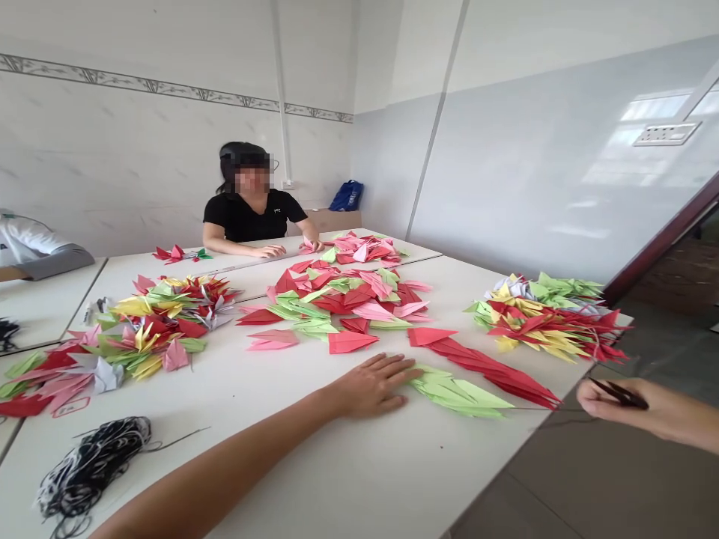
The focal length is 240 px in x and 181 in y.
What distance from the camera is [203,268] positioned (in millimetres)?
839

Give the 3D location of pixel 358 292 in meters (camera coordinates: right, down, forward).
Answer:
(-0.005, 0.086, 0.657)

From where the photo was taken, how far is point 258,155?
98.3cm

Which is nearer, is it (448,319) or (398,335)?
(398,335)

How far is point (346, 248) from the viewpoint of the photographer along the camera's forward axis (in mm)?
1042

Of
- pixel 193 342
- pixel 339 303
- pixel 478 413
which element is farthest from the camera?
pixel 339 303

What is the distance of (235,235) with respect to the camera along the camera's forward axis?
1198 mm

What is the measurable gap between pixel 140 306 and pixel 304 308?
350 mm

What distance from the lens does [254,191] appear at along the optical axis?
3.577ft

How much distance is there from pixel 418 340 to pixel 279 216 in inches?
43.58

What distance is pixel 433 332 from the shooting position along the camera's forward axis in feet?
1.800

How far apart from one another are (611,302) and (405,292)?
124.2 centimetres

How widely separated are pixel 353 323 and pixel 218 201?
1052 millimetres

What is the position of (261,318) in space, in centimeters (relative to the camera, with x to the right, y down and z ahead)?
(-23.9, 15.9, 56.1)

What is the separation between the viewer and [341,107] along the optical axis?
1.992 meters

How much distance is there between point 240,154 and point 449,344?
1.143 m

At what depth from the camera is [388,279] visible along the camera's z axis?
0.774m

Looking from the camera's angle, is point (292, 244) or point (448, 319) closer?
point (448, 319)

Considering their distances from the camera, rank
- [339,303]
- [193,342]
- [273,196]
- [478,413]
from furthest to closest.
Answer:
[273,196], [339,303], [193,342], [478,413]

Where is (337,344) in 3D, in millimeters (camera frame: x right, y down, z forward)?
(-48, 206, 490)

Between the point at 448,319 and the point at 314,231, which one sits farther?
the point at 314,231

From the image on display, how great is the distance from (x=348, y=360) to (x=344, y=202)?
2.245m

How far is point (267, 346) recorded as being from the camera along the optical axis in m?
0.476
